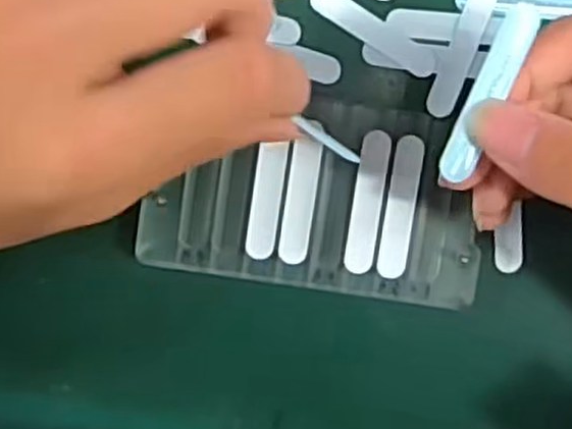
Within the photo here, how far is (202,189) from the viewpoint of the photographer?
286 mm

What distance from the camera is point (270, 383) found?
30.9cm

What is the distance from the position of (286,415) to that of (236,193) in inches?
3.53

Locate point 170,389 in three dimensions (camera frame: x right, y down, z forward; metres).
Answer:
(-0.044, 0.067, 0.309)

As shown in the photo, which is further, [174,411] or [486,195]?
[174,411]

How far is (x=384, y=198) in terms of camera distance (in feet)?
0.935

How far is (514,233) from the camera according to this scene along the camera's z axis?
11.70 inches

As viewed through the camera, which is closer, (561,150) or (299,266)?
(561,150)

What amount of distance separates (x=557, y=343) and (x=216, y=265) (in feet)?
0.431

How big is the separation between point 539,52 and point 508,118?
2.4 cm

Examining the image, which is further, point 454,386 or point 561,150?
point 454,386

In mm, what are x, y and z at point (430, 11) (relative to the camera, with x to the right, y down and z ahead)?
(52, -73, 288)

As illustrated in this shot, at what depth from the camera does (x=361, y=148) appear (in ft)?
0.929

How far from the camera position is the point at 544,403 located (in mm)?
305

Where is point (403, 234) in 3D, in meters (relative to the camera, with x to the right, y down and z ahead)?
(0.042, 0.007, 0.287)

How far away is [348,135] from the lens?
0.284m

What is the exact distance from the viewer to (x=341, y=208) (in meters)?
0.286

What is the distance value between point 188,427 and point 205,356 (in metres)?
0.029

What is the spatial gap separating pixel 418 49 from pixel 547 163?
0.096 m

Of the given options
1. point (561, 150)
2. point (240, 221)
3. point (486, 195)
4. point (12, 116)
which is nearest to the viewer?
point (12, 116)

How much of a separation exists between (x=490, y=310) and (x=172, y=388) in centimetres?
12.4

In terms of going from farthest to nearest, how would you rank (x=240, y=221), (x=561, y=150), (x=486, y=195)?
(x=240, y=221) → (x=486, y=195) → (x=561, y=150)

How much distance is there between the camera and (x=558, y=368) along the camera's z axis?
0.990ft
